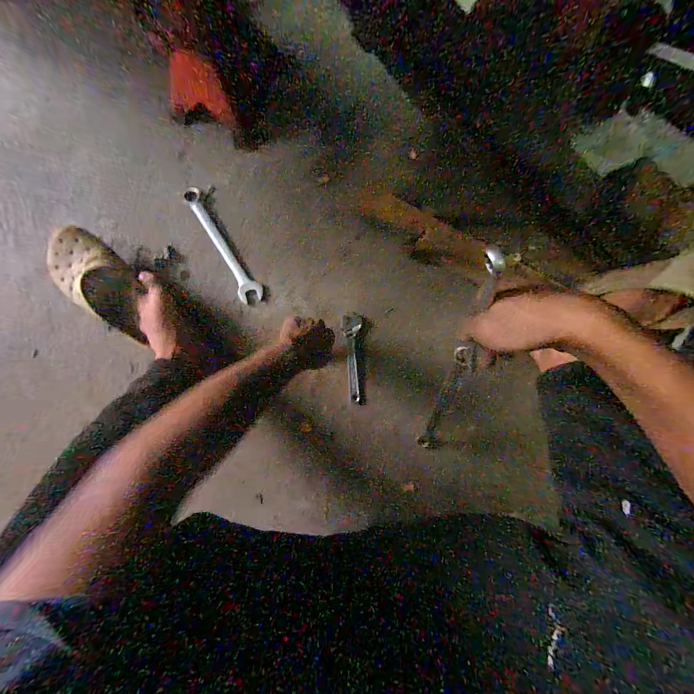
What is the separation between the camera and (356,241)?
52.8cm

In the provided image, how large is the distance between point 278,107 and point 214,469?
21.09 inches

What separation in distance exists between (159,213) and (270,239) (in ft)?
0.71

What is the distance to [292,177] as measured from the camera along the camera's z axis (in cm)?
52.7

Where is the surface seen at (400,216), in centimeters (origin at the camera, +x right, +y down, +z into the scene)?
(8.6, -20.8, 49.4)

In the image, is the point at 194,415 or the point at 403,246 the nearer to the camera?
the point at 194,415

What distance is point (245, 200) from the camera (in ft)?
1.81

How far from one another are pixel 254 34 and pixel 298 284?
365mm

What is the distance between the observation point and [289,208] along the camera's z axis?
0.54 meters

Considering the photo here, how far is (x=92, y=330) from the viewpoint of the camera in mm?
499

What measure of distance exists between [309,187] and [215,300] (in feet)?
0.84

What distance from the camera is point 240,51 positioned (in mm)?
460

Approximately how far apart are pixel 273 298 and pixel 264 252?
0.08 m

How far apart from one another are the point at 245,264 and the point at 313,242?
136mm

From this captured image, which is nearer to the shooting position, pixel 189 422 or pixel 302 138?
pixel 189 422

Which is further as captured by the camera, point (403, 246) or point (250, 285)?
point (250, 285)

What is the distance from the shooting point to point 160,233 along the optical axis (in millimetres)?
580

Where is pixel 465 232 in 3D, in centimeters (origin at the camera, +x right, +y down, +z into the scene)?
(17.4, -16.8, 45.5)

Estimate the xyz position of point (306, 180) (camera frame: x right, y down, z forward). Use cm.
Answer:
(-6.8, -28.1, 52.5)

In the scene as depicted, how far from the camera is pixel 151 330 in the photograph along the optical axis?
496mm

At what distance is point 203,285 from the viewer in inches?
22.31
